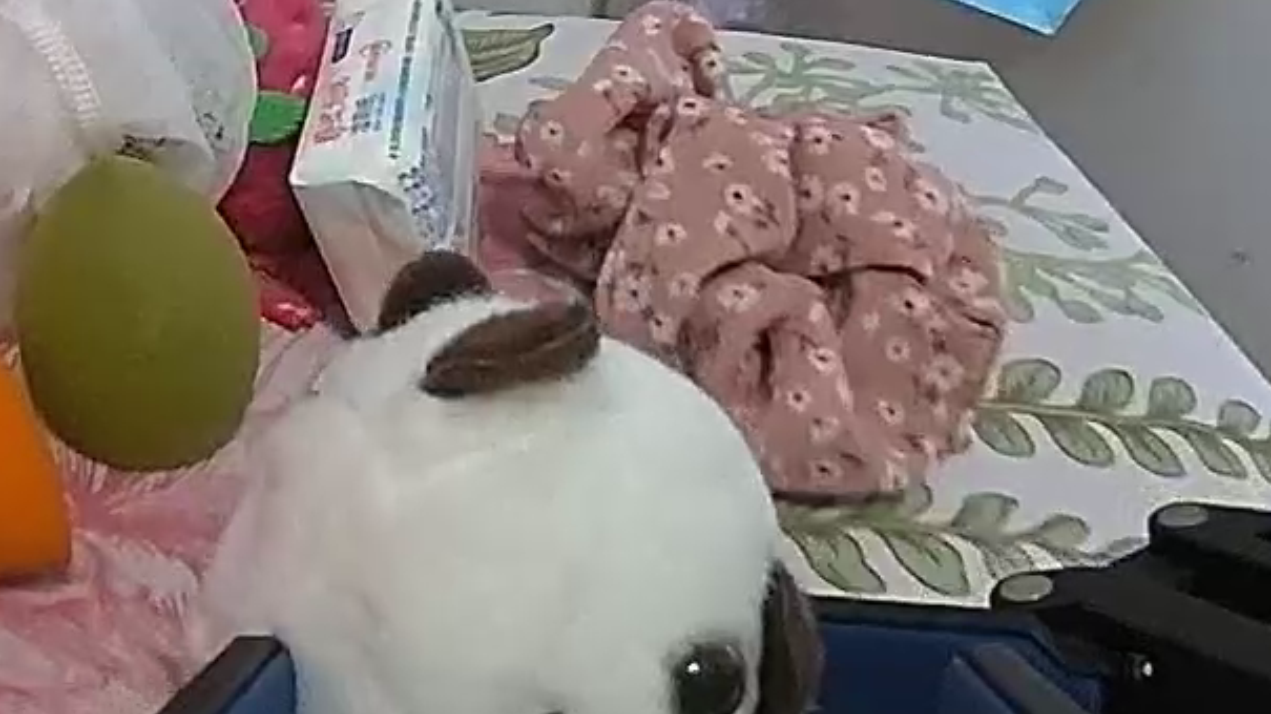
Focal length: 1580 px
Does the white plush animal located at (540, 620) appear to the left or to the right of the green sponge egg located at (133, 324) in the frame?
Answer:
right
Please say whether the pink floral scrunchie located at (763, 271) appears left or right of the green sponge egg located at (133, 324) in the photo.
Answer:
right
Is the green sponge egg located at (133, 324) narrow enough to be grasped by fingers that can open only to 96 millimeters? Write 1 for yes and 0 for no.
Answer:
1
If the robot picked up the pink floral scrunchie located at (763, 271), which way would it have to carry it in the image to reach the white plush animal located at (540, 620), down or up?
Answer:
down
To reach the green sponge egg located at (133, 324) in this image, which way should the white plush animal located at (540, 620) go vertically?
Answer:
up
would the pink floral scrunchie located at (763, 271) travel farther from the camera or closer to it on its way to the white plush animal located at (540, 620)?
Answer:
closer
Along the camera's depth axis, is the white plush animal located at (540, 620) closer or farther than the green sponge egg located at (133, 324)?
Answer:
closer
